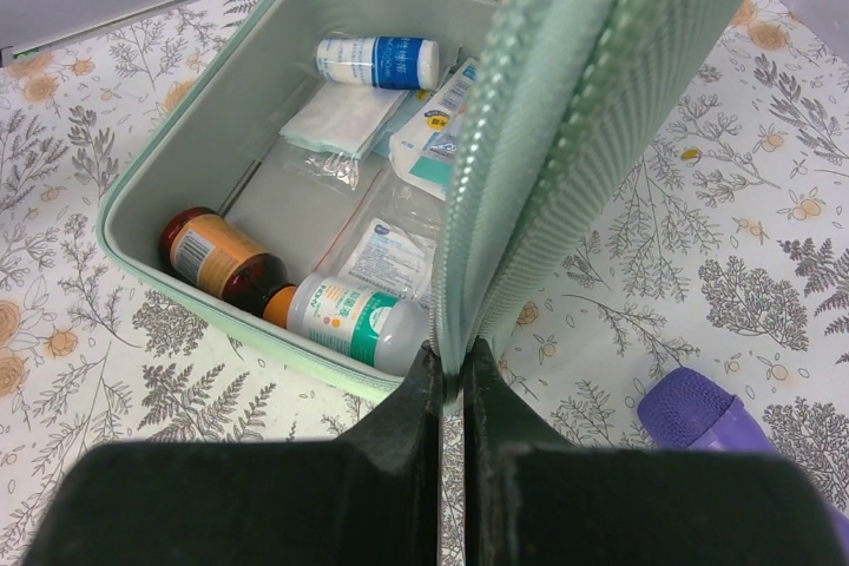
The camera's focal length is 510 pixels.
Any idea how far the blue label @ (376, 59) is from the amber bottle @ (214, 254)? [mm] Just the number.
170

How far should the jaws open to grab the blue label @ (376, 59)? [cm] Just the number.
3.0

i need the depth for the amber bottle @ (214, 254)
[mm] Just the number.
295

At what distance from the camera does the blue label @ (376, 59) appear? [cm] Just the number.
34.8

